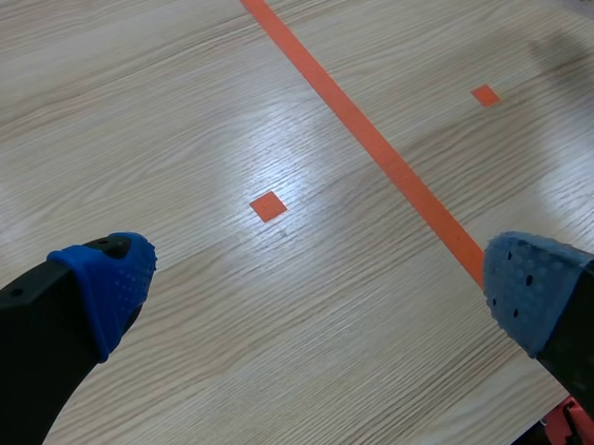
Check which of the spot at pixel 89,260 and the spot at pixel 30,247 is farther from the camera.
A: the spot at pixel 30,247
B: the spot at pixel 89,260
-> A
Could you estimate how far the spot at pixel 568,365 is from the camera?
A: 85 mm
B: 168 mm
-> A
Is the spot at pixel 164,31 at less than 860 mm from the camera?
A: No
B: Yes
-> B
